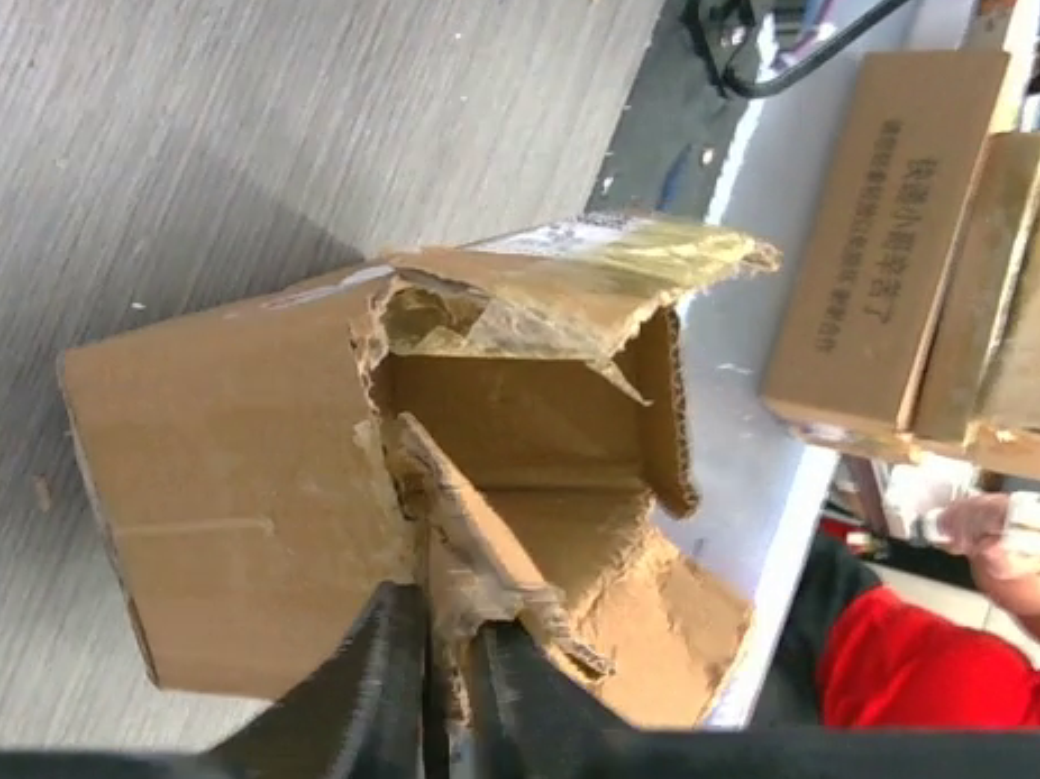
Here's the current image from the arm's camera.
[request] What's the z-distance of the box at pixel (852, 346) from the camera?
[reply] 58.2 centimetres
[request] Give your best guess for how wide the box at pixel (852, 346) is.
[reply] 9.0 centimetres
